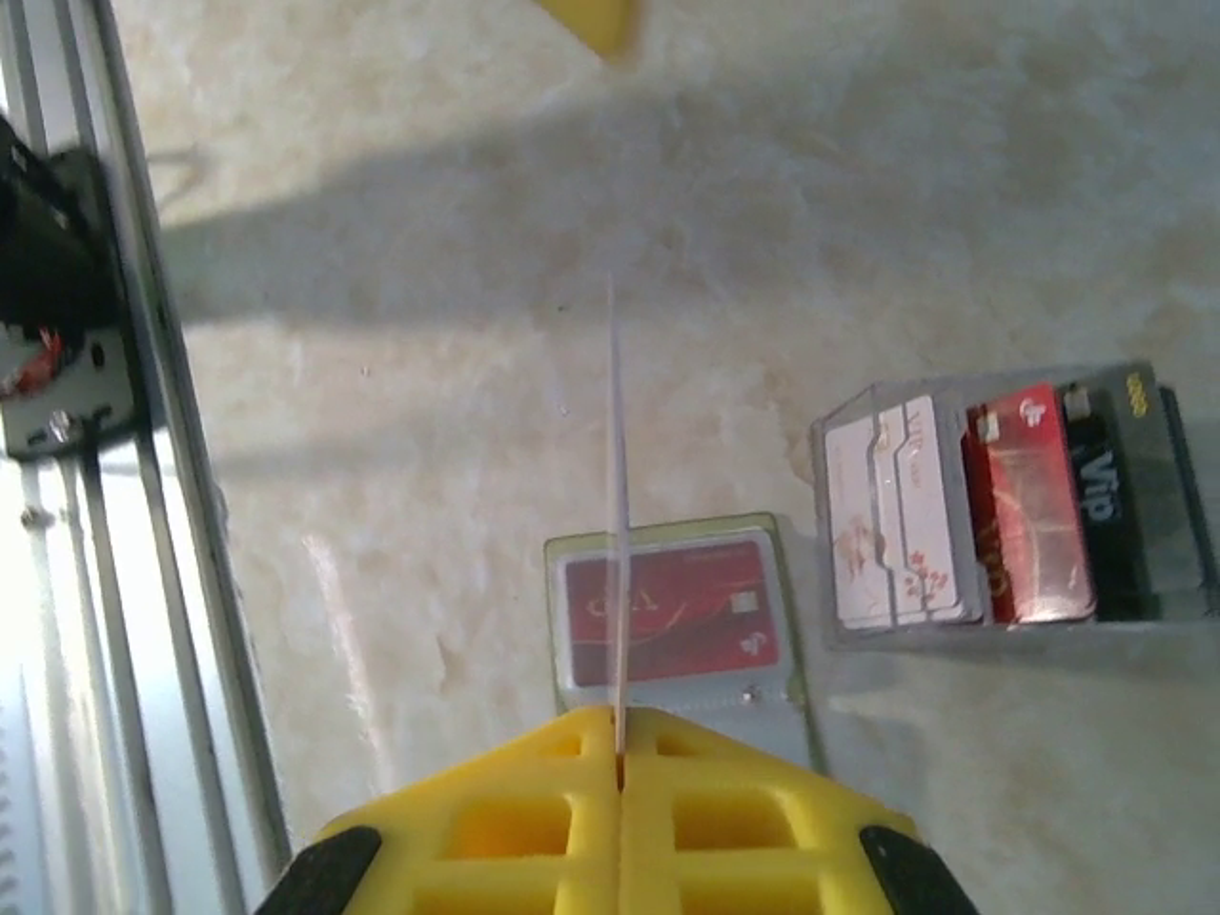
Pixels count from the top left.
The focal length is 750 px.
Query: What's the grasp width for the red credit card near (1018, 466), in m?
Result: 0.036 m
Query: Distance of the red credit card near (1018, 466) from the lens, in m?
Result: 0.284 m
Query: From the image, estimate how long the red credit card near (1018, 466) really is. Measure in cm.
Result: 8.7 cm
